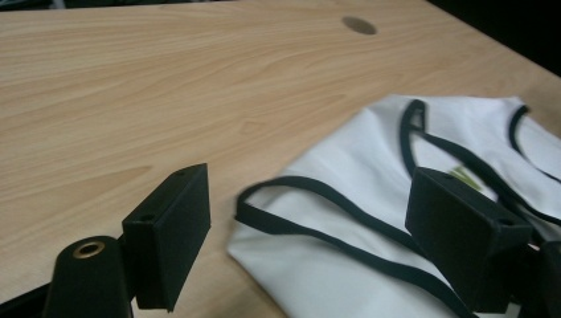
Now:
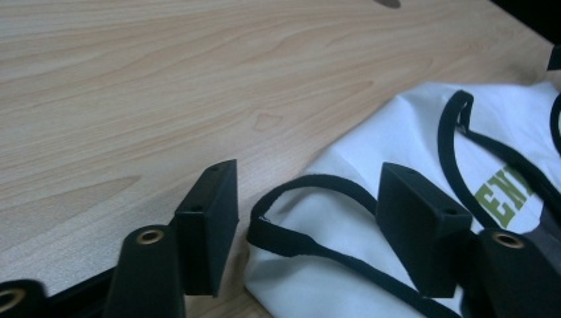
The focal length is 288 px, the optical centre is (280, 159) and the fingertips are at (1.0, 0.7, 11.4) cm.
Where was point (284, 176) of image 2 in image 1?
[266, 168]
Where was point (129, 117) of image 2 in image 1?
[144, 125]
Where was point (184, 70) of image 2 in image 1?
[187, 91]
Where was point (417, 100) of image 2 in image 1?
[382, 110]
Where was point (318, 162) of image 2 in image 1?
[292, 163]
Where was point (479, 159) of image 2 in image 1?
[439, 158]
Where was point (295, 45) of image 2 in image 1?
[279, 68]
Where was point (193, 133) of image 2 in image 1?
[193, 136]
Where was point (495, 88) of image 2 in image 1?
[458, 99]
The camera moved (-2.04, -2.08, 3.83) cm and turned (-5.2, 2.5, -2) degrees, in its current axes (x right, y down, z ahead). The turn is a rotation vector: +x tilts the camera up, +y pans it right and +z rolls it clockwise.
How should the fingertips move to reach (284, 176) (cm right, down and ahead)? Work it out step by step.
Same point in image 1: (266, 168)
Lens distortion: small
Corrected for the turn = (266, 168) rotated by (5.2, -2.5, 2) degrees = (253, 141)
Shift in y = 141 - 176 = -35 px
Pixels from centre = 141 - 159 = -18 px
Depth = (focal length * move down - pixels from centre * move ahead) / shift = (288 * (-2.08) - (-18) * 3.83) / (-35) = (-599.04 - (-68.94)) / (-35) = -530.1 / (-35) = 15.1 cm
Right of the camera = (x - centre x) * depth / focal length = (284 - 280) * 15.1 / 288 = 0.2 cm
Down from the camera = (y - centre y) * depth / focal length = (176 - 159) * 15.1 / 288 = 0.9 cm
Offset = (right, down, depth) - fingertips = (0.2, 0.9, 15.1) - (1.0, 0.7, 11.4) = (-0.8, 0.2, 3.7) cm
Between the fingers? no
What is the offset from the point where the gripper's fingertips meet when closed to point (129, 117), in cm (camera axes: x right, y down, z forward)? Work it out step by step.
Same point in image 1: (144, 125)
Lens distortion: small
Corrected for the turn = (144, 125) rotated by (5.2, -2.5, 2) degrees = (128, 92)
Shift in y = 92 - 117 = -25 px
Pixels from centre = 92 - 159 = -67 px
Depth = (focal length * move down - pixels from centre * move ahead) / shift = (288 * (-2.08) - (-67) * 3.83) / (-25) = (-599.04 - (-256.61)) / (-25) = -342.43 / (-25) = 13.7 cm
Right of the camera = (x - centre x) * depth / focal length = (129 - 280) * 13.7 / 288 = -7.2 cm
Down from the camera = (y - centre y) * depth / focal length = (117 - 159) * 13.7 / 288 = -2.0 cm
Offset = (right, down, depth) - fingertips = (-7.2, -2.0, 13.7) - (1.0, 0.7, 11.4) = (-8.2, -2.7, 2.3) cm
Between the fingers? no
